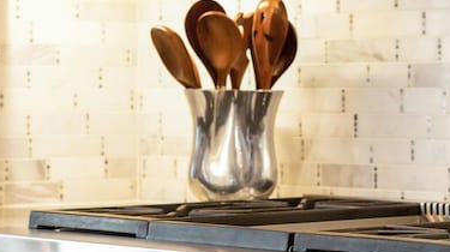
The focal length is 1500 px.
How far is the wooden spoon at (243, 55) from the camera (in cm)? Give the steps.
Opposite edges: (243, 13), (238, 90)
Physical span across the view: about 13.1 cm
Span in the image = sqrt((243 - 238)^2 + (90 - 13)^2) = 77 px
Depth = focal length * physical span / span in the image = 1500 * 13.1 / 77 = 255.2 cm
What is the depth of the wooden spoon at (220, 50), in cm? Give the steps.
Opposite edges: (201, 15), (228, 86)
Physical span across the view: about 12.7 cm
Span in the image = sqrt((228 - 201)^2 + (86 - 15)^2) = 76 px
Depth = focal length * physical span / span in the image = 1500 * 12.7 / 76 = 250.7 cm
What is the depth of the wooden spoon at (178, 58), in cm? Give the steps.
Opposite edges: (159, 26), (192, 89)
Physical span across the view: about 12.3 cm
Span in the image = sqrt((192 - 159)^2 + (89 - 26)^2) = 71 px
Depth = focal length * physical span / span in the image = 1500 * 12.3 / 71 = 259.9 cm
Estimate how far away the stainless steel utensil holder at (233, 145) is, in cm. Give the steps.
Opposite edges: (230, 89), (230, 201)
Physical span across the view: about 18.6 cm
Span in the image = 201 - 89 = 112 px
Depth = focal length * physical span / span in the image = 1500 * 18.6 / 112 = 249.1 cm
